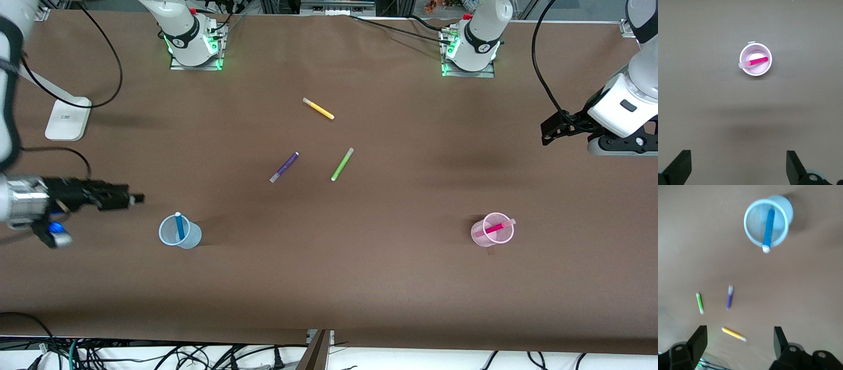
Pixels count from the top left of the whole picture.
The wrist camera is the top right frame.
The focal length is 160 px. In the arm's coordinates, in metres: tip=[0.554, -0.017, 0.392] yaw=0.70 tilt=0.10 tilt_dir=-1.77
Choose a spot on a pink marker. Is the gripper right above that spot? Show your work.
Pink marker: at (753, 62)
Spot straight below the gripper: (755, 94)
Error right in the image ≈ 0.000 m
Error up in the image ≈ 0.105 m
Image right, in the arm's axes = (cos(yaw), sin(yaw)) = (cos(0.70), sin(0.70)) = (0.765, 0.644)
Image up, in the arm's axes = (-sin(yaw), cos(yaw)) = (-0.644, 0.765)
Move = error right × image right + error up × image up = 0.000 × (0.765, 0.644) + 0.105 × (-0.644, 0.765) = (-0.068, 0.080) m
Target = tip + move = (0.554, -0.017) + (-0.068, 0.080) = (0.486, 0.063) m
Length of the move = √((-0.068)² + 0.080²) = 0.105 m
Lined up (within 0.02 m)? 0.105 ≥ 0.02, so no
